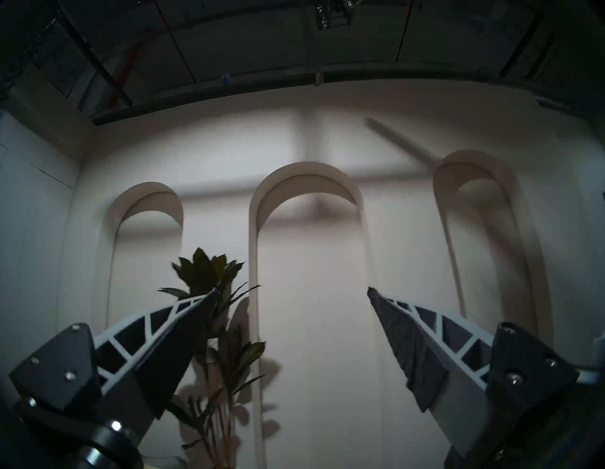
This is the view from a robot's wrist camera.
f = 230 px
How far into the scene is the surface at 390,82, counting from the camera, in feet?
Close to 6.0 ft.
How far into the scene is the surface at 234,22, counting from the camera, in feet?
Close to 8.8 ft.
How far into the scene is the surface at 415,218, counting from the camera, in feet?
Close to 4.8 ft.
